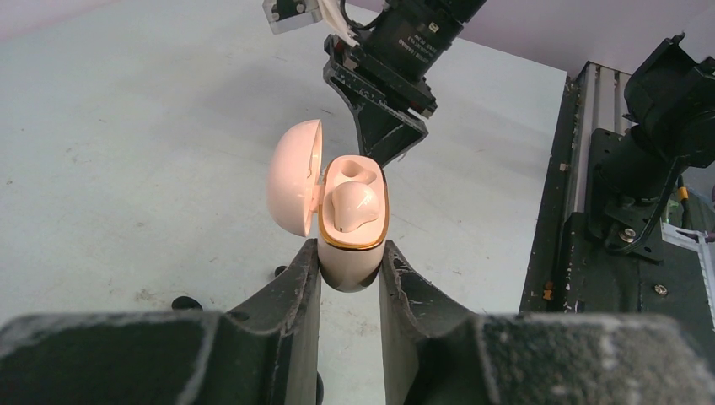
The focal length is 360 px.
point (141, 145) or point (380, 97) farther away: Point (141, 145).
point (674, 234) or point (683, 175) farther away: Point (683, 175).
point (530, 246) or point (540, 33) farther away: Point (540, 33).
depth to point (541, 72): 0.58 meters.
point (674, 234) to point (141, 145) dist: 0.56 meters.
point (683, 175) → point (380, 97) length: 0.41 meters.
straight-line distance point (530, 246) to point (541, 72): 0.37 meters.
